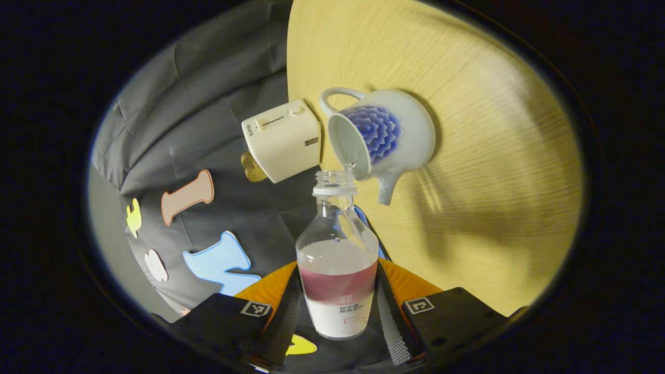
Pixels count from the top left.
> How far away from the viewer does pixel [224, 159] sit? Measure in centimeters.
47.2 cm
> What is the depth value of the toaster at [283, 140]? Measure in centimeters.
31.1 cm
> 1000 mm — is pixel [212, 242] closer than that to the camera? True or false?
True
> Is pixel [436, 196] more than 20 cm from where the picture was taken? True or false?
False
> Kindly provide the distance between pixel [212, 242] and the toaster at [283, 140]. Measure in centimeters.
47.1 cm
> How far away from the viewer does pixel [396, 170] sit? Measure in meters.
0.114 m
